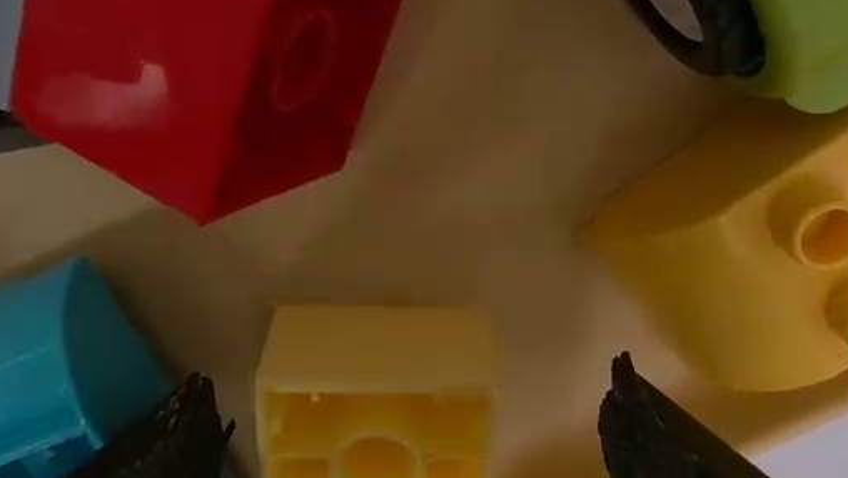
Estimate the vertical offset, in the gripper's own frame, from the end-effector axis to the red block @ x=166, y=37.
up 56 mm

Operator question: is the teal block @ x=19, y=390 to the gripper's left in this view? Reply YES or NO.
YES

Compute the lateral displacement of the yellow block @ x=376, y=437 from the center of the fingertips.
left 3 mm

how much to nudge the hand left or right for the red block @ x=166, y=37
left 24 mm

